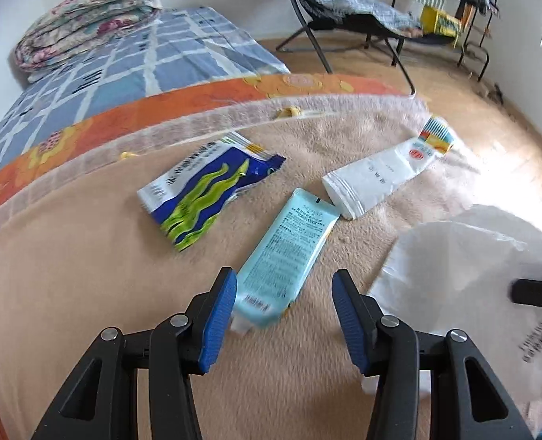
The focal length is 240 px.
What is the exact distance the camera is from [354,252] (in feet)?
0.521

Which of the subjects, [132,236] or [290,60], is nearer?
[132,236]

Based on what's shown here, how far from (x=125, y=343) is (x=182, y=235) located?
91 millimetres

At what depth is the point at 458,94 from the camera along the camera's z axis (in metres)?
1.149

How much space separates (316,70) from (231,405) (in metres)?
1.296

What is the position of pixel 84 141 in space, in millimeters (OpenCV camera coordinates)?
(-243, -98, 234)

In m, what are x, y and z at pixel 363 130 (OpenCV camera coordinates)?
(0.095, -0.093, 0.227)

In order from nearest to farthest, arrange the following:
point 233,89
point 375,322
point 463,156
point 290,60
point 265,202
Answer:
point 375,322
point 265,202
point 463,156
point 233,89
point 290,60

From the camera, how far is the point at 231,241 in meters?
0.158

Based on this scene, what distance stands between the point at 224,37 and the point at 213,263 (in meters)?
0.620

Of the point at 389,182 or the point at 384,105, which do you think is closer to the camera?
the point at 389,182

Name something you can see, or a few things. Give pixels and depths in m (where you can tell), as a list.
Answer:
- blue-and-green snack bag (206, 192): 0.162 m
- tan blanket (83, 287): 0.130 m
- long white wrapper (380, 173): 0.182 m
- blue checked sheet (131, 62): 0.440 m
- folded floral quilt (91, 15)
- light-blue sachet (285, 255): 0.150 m

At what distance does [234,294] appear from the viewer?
116mm

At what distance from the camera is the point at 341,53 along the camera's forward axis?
4.100 feet

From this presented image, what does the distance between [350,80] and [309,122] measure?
0.228 meters

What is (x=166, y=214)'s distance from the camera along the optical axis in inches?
6.19

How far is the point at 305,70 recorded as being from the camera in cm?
103.6

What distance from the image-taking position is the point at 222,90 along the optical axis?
0.296 m
